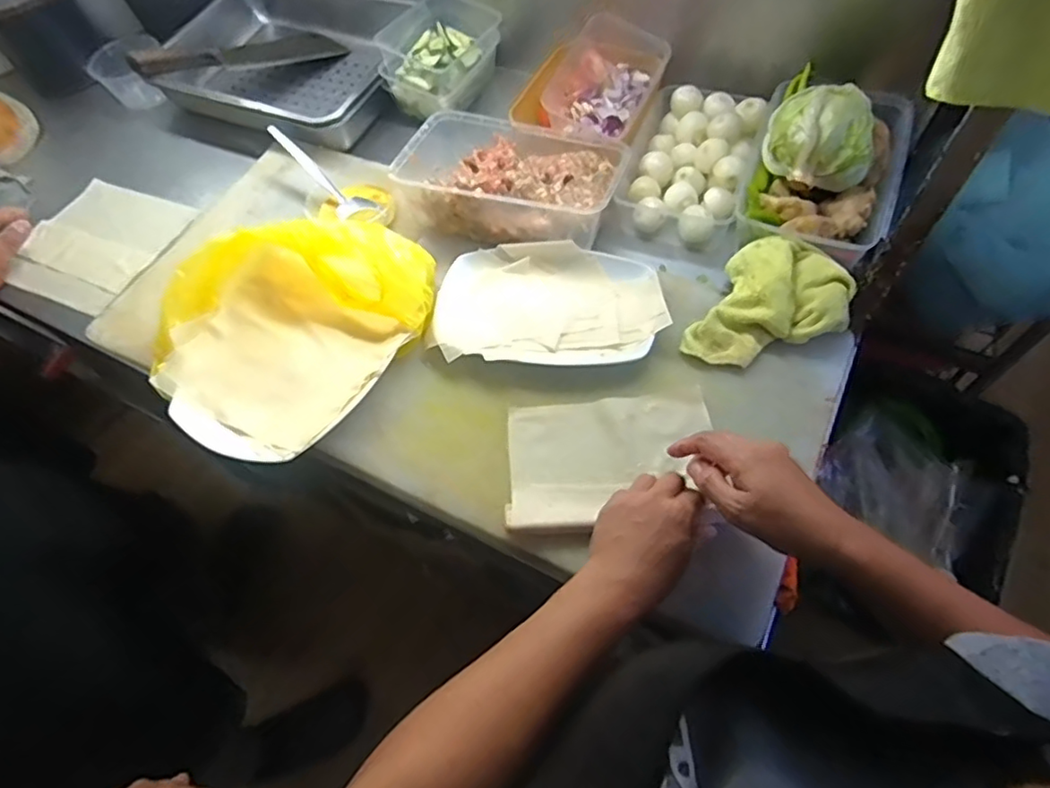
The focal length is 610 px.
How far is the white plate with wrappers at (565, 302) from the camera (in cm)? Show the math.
Edge pixels: (432, 314), (671, 316)
Real size parallel to the image plane: about 27.1 cm
Apparent size = sqrt((671 - 432)^2 + (316 - 314)^2) = 239 px
Distance = focal length * real size / apparent size = 610 * 27.1 / 239 = 69.2 cm
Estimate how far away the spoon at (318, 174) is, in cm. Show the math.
Edge pixels: (267, 127), (382, 212)
Real size parallel to the image plane: about 18.9 cm
Apparent size = sqrt((382 - 267)^2 + (212 - 127)^2) = 143 px
Distance = focal length * real size / apparent size = 610 * 18.9 / 143 = 80.6 cm
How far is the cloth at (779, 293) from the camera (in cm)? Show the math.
Edge pixels: (686, 329), (847, 328)
Real size parallel to the image plane: about 16.9 cm
Apparent size = sqrt((847 - 686)^2 + (329 - 328)^2) = 161 px
Distance = focal length * real size / apparent size = 610 * 16.9 / 161 = 64.0 cm
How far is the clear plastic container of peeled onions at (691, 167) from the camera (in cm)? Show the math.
Edge pixels: (720, 90), (670, 245)
Real size parallel to the image plane: about 20.7 cm
Apparent size = sqrt((720 - 670)^2 + (245 - 90)^2) = 163 px
Distance = focal length * real size / apparent size = 610 * 20.7 / 163 = 77.5 cm
